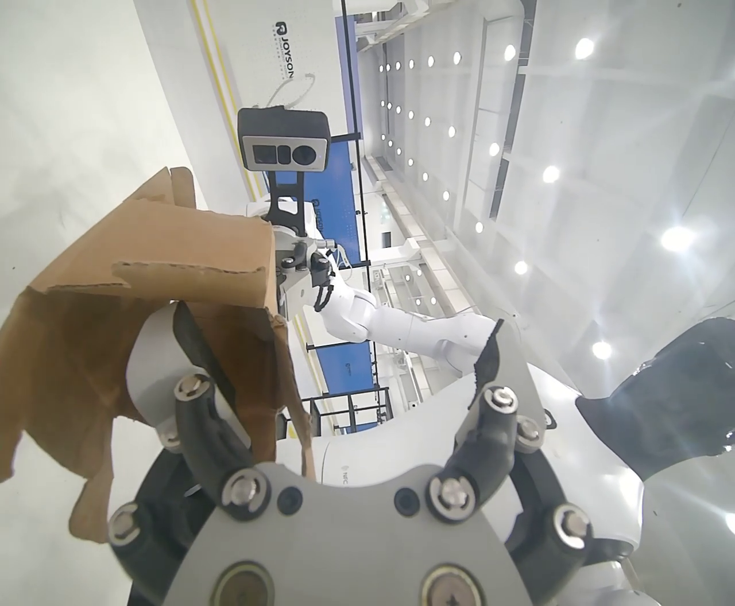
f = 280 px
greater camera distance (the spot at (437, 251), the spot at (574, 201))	The spot at (437, 251)
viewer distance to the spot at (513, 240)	4.6 m
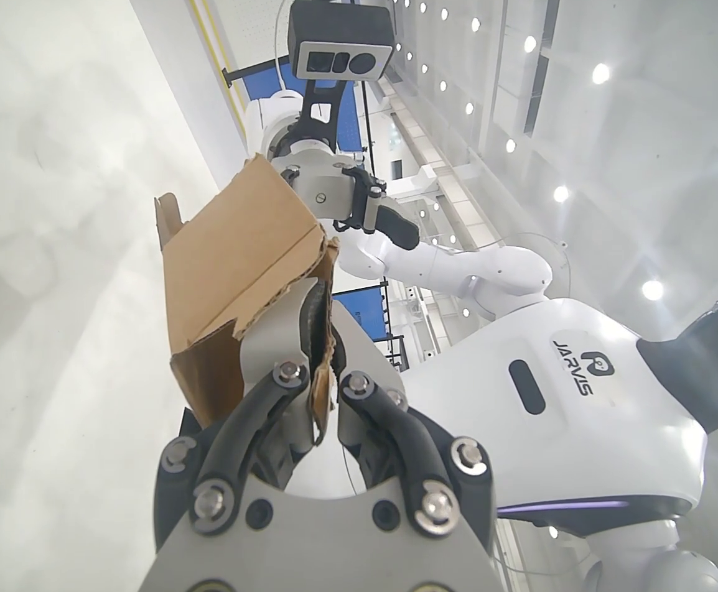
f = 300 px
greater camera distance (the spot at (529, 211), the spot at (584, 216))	The spot at (529, 211)
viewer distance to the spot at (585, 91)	3.8 m
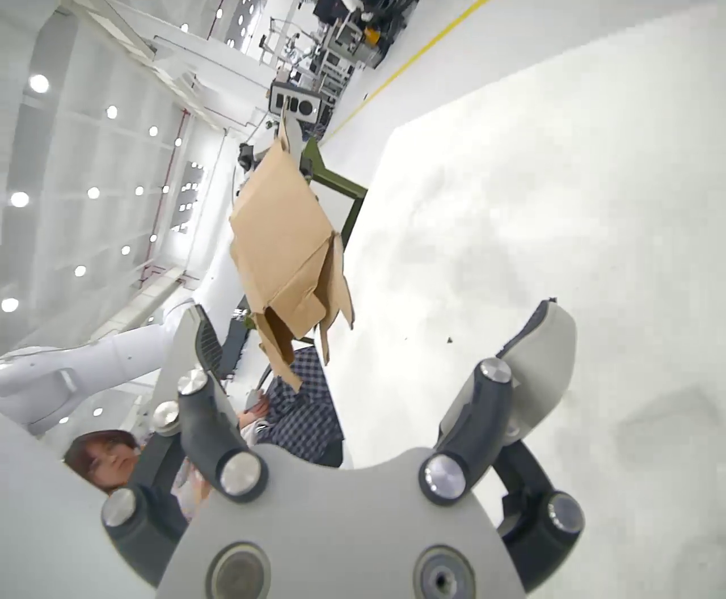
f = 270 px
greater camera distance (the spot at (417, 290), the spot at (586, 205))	The spot at (417, 290)
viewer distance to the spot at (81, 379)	0.4 m
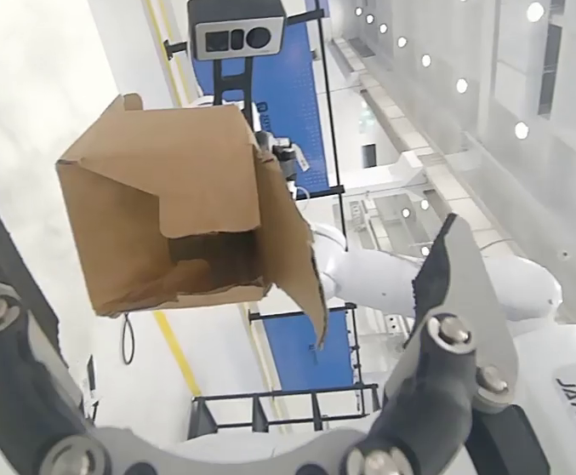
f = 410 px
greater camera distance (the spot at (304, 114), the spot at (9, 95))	The spot at (304, 114)
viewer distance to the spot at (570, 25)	4.3 m
